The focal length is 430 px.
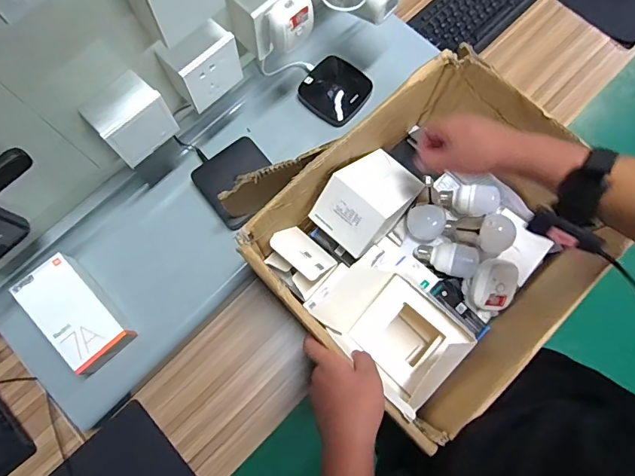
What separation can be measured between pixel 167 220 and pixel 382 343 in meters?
0.40

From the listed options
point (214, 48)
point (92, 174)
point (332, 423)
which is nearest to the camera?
point (332, 423)

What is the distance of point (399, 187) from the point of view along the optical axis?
606 mm

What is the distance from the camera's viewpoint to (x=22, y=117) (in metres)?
0.49

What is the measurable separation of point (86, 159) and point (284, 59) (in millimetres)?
364

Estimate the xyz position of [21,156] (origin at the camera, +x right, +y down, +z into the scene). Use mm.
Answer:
(-285, -79, 416)

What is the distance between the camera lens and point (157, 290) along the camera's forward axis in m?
0.72

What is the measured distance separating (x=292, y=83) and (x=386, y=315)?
42.6 cm

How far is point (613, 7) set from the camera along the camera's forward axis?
0.90 m

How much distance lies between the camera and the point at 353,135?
1.726 feet

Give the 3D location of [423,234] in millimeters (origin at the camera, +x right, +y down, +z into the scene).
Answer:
(166, -5, 672)

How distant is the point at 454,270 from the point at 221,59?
0.45 meters

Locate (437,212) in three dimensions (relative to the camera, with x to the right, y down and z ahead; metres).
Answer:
(0.183, -0.039, 0.655)

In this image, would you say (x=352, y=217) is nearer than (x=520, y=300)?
Yes

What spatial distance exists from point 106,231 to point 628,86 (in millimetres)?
2124

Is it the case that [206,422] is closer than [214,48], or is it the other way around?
[214,48]

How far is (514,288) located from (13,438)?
0.79 meters

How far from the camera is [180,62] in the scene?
542 mm

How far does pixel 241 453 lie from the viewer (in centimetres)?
67.2

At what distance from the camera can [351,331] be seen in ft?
1.95

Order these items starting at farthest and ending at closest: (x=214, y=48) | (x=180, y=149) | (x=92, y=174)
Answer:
(x=180, y=149) > (x=92, y=174) > (x=214, y=48)

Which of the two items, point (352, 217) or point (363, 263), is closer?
point (352, 217)

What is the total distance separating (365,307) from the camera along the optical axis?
23.38 inches
